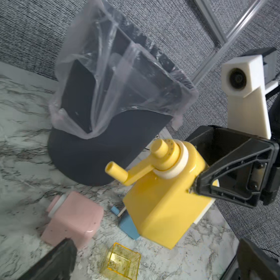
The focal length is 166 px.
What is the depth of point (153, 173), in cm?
15.9
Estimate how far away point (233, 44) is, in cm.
76.8
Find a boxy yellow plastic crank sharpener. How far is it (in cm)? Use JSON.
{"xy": [162, 206], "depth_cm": 14.1}
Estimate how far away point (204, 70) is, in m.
0.829
